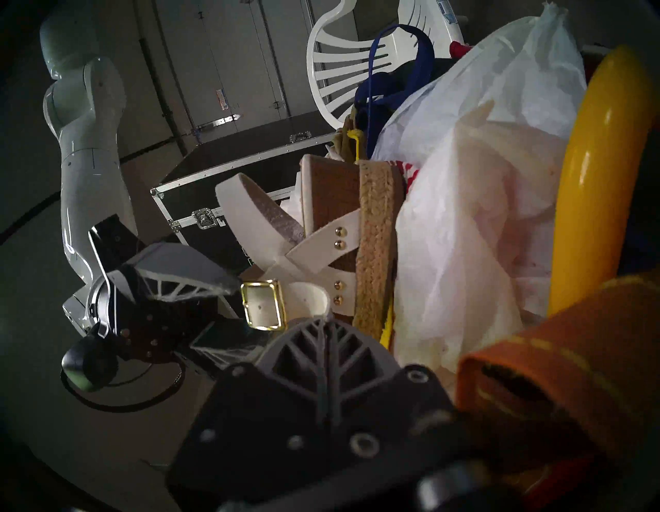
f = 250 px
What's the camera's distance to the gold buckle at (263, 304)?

Approximately 138 millimetres

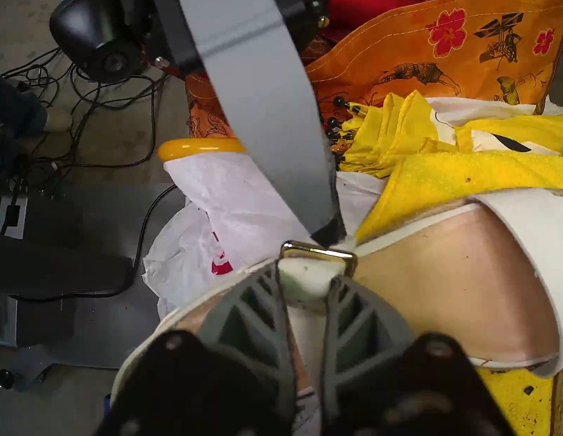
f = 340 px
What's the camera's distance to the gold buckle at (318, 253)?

Approximately 118 millimetres

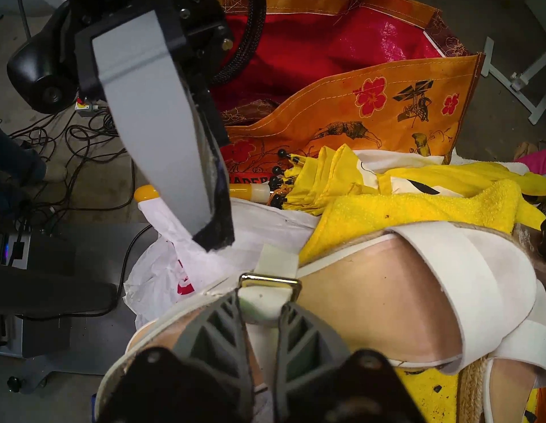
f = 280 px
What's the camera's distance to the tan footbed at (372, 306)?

Approximately 159 millimetres

